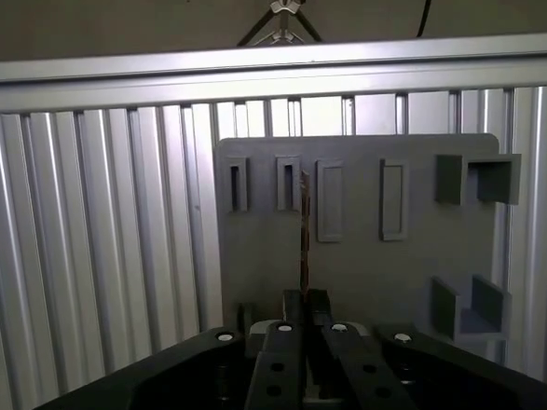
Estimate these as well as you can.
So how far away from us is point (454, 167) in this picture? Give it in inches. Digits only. 9.4
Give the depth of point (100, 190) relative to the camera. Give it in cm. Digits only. 27.8
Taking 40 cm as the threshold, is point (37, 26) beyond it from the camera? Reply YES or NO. YES
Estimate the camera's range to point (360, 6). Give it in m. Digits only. 0.989
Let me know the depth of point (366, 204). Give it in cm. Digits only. 27.1
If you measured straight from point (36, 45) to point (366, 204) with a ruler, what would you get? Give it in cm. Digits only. 114.9
